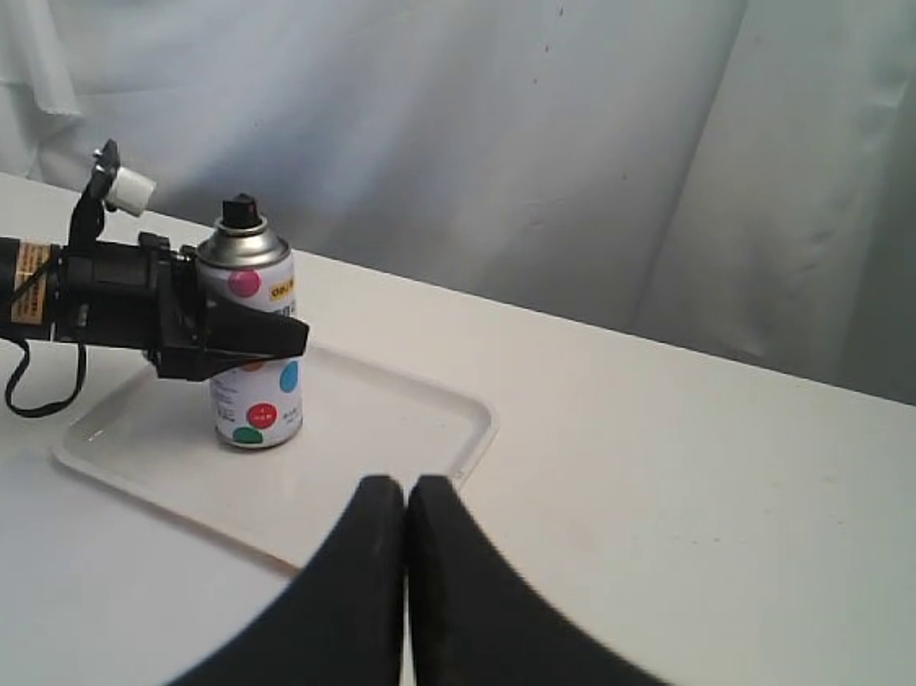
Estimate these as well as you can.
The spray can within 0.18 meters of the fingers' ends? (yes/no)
No
